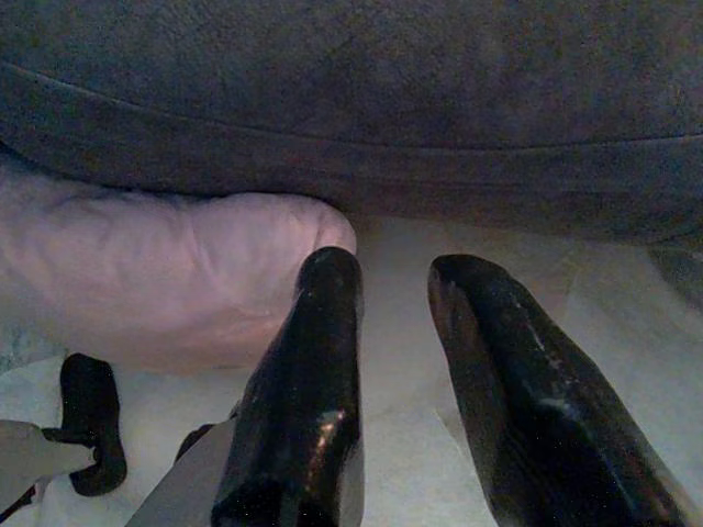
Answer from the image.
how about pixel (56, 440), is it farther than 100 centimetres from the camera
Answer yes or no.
No.

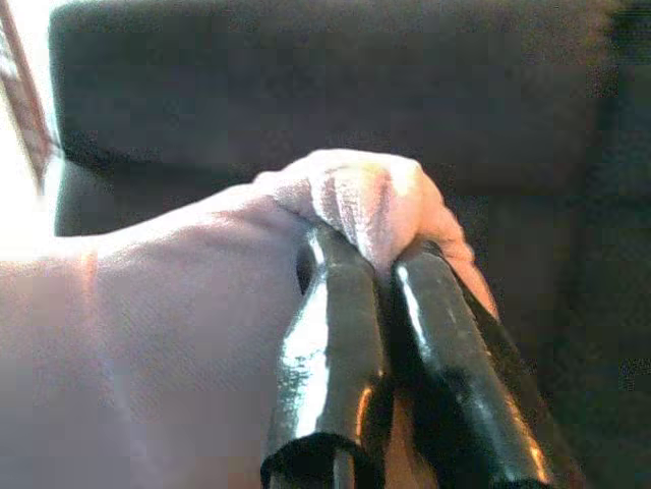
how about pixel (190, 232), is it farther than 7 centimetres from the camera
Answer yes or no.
Yes.

